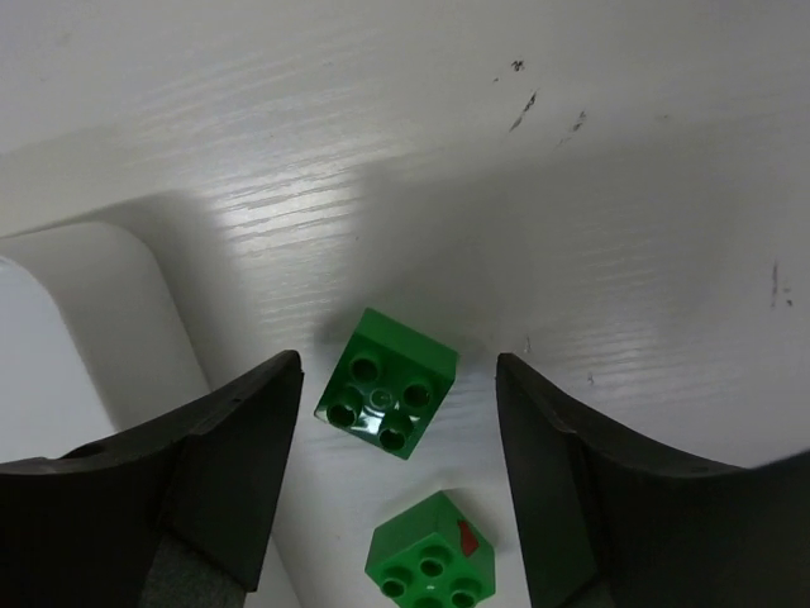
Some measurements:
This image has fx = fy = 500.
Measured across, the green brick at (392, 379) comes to 3 centimetres.
